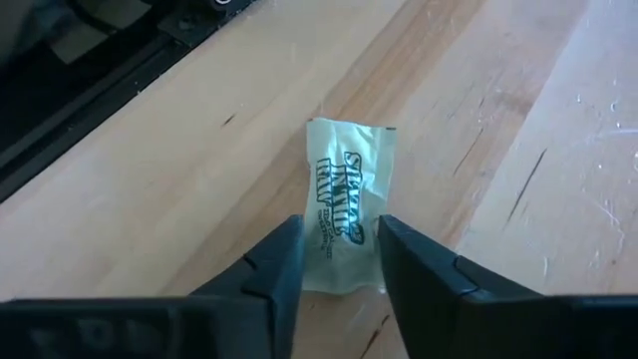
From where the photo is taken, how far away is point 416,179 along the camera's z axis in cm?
11.5

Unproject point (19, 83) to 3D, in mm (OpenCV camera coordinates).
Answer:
(-126, -40, 136)

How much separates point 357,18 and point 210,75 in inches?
2.86

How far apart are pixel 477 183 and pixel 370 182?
1.52 inches

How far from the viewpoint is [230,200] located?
112 millimetres

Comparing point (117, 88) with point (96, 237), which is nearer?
point (96, 237)

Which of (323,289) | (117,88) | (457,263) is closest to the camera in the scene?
(457,263)

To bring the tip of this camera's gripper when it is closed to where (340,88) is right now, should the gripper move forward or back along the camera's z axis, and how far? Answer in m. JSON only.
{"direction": "forward", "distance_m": 0.024}

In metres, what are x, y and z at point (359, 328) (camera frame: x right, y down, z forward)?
(0.012, 0.043, 0.094)

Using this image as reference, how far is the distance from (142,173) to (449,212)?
0.109 metres

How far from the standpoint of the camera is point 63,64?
14.1cm

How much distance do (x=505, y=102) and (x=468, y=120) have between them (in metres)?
0.019

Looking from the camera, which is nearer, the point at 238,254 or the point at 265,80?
the point at 238,254

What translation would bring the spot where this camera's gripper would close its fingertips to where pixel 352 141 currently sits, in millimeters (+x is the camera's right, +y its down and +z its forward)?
(2, -31, 3)

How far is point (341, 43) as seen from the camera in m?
0.145

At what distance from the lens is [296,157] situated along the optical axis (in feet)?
0.392

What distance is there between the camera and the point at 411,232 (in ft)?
0.299

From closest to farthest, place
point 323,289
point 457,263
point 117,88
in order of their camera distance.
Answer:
point 457,263, point 323,289, point 117,88

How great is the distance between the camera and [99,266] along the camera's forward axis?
103 mm

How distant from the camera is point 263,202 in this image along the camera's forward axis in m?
0.111

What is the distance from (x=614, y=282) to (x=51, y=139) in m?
0.201

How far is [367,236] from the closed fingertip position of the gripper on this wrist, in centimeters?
0.8

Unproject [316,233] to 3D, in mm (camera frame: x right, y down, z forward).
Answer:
(0, 17, 102)

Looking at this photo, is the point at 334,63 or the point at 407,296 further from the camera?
the point at 334,63

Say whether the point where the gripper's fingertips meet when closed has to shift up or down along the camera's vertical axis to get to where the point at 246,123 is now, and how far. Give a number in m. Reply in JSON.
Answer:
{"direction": "up", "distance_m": 0.040}

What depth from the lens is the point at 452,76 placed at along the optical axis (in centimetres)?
13.6
